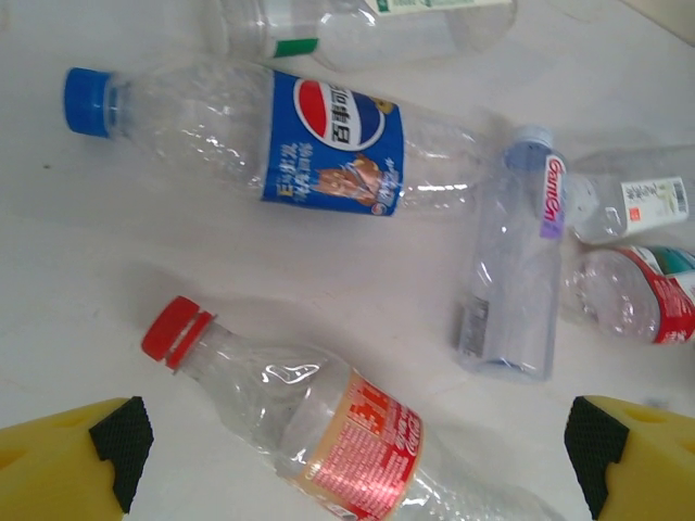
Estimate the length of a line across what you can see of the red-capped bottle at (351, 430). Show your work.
Actual size ≈ 5.4 cm
Endpoints: (308, 494), (379, 389)
Apparent size = √((379 − 308)² + (494 − 389)²) = 127 px
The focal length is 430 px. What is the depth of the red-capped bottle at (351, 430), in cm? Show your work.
Distance from the camera = focal length × actual size ÷ apparent size = 430 × 5.4 ÷ 127 = 18.3 cm
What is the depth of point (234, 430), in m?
0.197
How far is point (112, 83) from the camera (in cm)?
19.6
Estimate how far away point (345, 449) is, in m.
0.180
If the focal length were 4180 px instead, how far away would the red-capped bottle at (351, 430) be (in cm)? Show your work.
Distance from the camera = focal length × actual size ÷ apparent size = 4180 × 5.4 ÷ 127 = 177.7 cm
